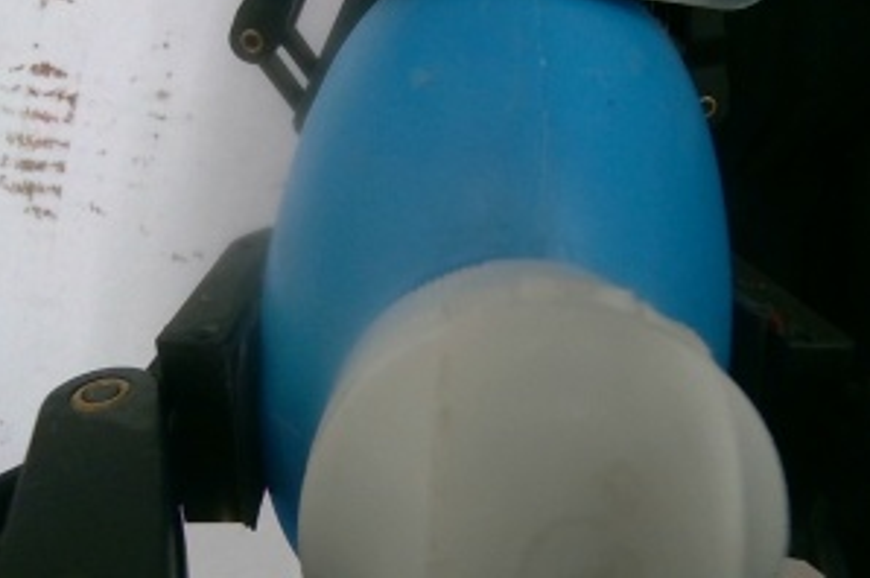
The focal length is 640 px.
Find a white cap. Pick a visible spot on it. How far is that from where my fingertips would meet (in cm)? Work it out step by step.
Where the fingertips would meet: at (463, 270), depth ≈ 11.4 cm
White cap: at (544, 448), depth ≈ 5.4 cm
Ahead = object depth - fingertip depth = 5.4 - 11.4 = -6.0 cm
Right of the fingertips ≈ 0.2 cm
Down from the fingertips ≈ 1.1 cm
Straight-line distance = sqrt(ahead^2 + right^2 + down^2) = sqrt((-6.0)^2 + 0.2^2 + 1.1^2) = 6.1 cm
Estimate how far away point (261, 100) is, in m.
0.29
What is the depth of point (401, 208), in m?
0.07
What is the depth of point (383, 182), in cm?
7.5
